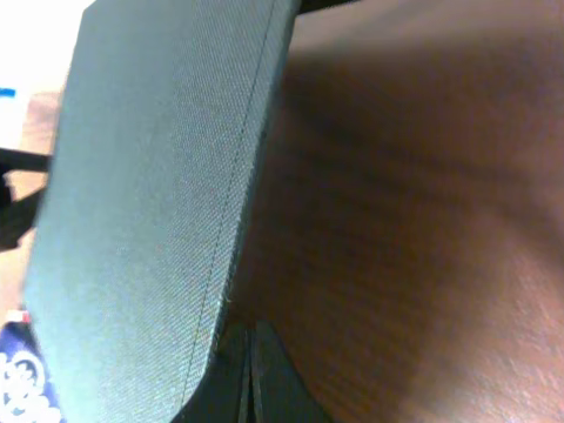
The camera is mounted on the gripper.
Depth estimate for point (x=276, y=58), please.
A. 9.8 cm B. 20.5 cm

A

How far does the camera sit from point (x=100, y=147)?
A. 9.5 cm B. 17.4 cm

B

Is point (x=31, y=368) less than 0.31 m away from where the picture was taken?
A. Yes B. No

A

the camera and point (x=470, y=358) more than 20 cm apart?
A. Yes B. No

B

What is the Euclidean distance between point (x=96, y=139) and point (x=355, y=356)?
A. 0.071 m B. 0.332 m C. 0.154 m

C

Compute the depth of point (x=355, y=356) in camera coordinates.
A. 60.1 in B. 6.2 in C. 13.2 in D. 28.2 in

B

